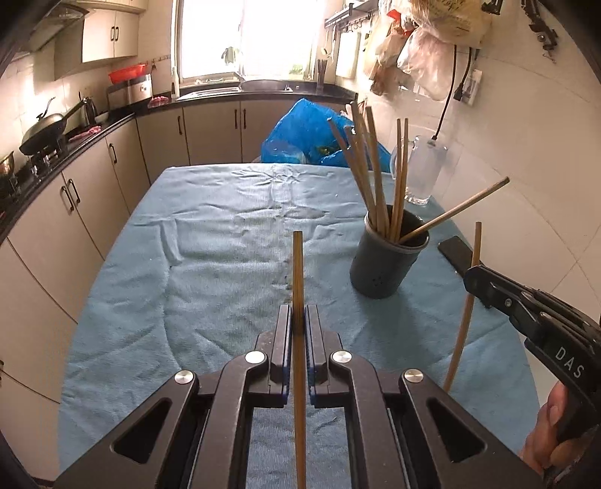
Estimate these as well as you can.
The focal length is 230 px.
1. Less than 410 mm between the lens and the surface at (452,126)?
no
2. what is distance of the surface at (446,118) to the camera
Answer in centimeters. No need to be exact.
roughly 52 cm
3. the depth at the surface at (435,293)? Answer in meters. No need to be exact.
roughly 0.31 m
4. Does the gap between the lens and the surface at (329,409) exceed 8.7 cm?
yes
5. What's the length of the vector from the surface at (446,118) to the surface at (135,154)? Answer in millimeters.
roughly 1667 mm
